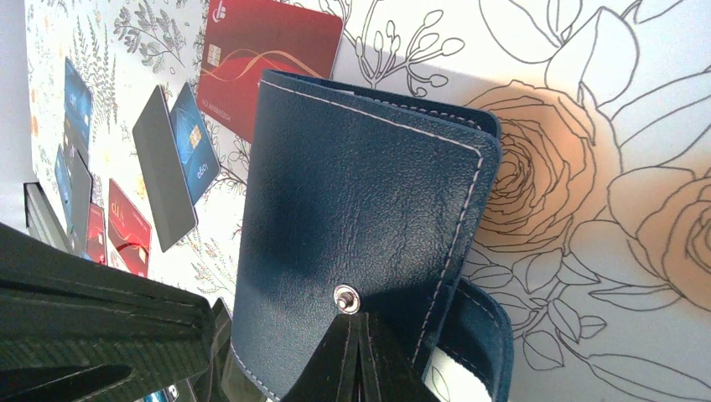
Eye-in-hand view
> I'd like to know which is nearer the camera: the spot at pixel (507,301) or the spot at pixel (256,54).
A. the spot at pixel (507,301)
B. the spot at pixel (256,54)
A.
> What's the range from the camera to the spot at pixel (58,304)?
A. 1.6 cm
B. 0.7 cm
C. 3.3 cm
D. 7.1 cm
D.
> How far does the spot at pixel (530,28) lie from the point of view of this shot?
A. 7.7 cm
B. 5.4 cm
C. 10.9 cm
A.
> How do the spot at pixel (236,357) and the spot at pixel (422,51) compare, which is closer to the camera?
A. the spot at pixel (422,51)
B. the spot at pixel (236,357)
A.
